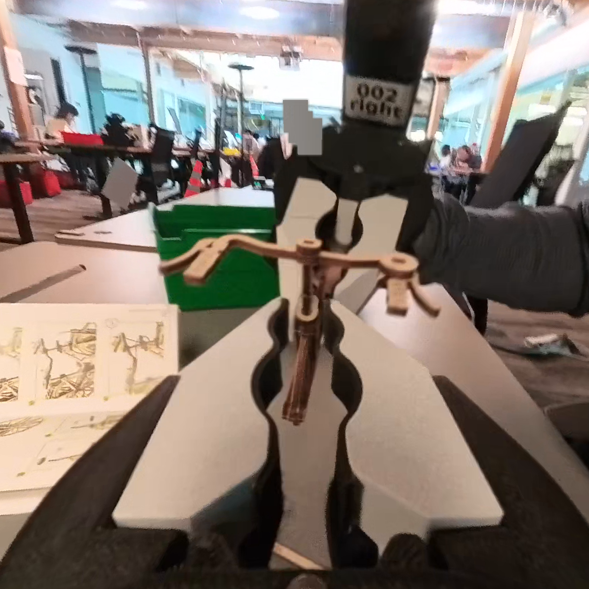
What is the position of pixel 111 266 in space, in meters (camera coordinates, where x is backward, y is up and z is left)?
(-0.652, 0.039, 0.296)

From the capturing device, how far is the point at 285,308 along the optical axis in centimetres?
12.6

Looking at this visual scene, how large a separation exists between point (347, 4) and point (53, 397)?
312 mm

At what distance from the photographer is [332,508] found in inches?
8.46

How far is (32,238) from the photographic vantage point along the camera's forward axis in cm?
339.4

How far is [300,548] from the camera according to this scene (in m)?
0.190

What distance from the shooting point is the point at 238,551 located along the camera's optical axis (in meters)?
0.185

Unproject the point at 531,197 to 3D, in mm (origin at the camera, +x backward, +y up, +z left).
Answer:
(-4490, 1098, -2798)

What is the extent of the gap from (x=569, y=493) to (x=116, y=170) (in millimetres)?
4668

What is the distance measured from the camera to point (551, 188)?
4216 millimetres

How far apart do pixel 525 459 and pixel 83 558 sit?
0.260 ft

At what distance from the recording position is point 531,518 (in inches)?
2.27

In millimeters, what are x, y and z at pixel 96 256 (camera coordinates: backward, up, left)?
(-700, 60, 343)

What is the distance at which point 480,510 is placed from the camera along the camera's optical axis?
0.195ft

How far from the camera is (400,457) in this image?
0.070 m
